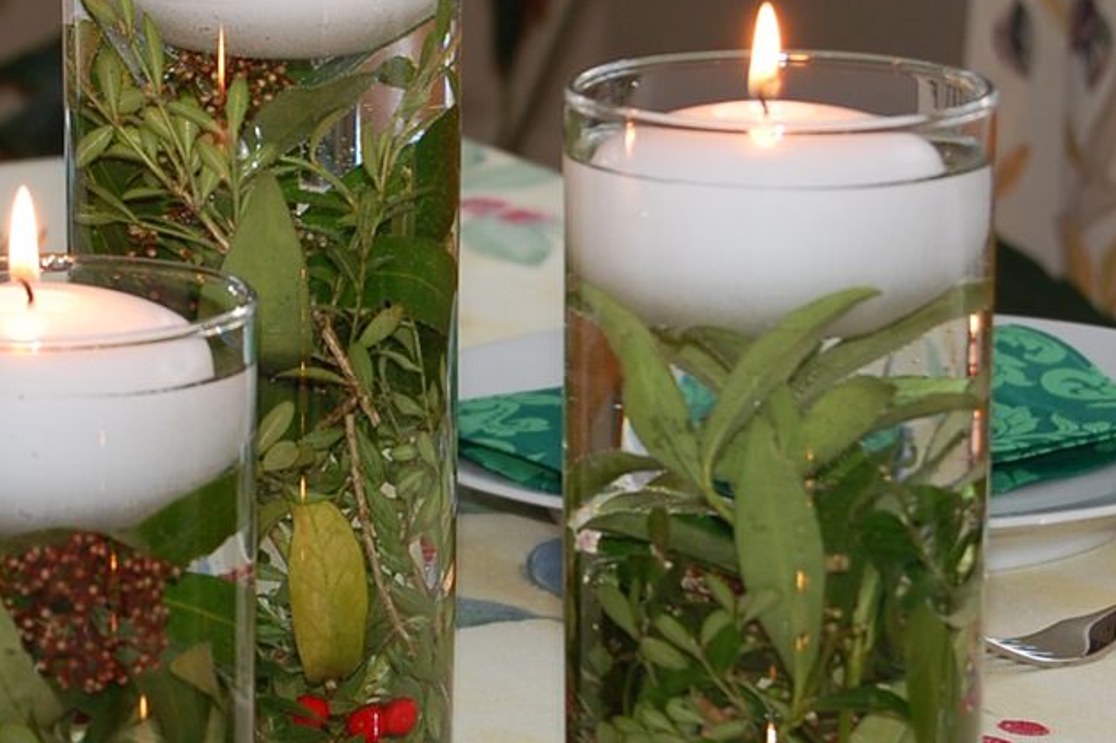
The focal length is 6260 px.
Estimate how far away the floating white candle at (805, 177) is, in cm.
127.3
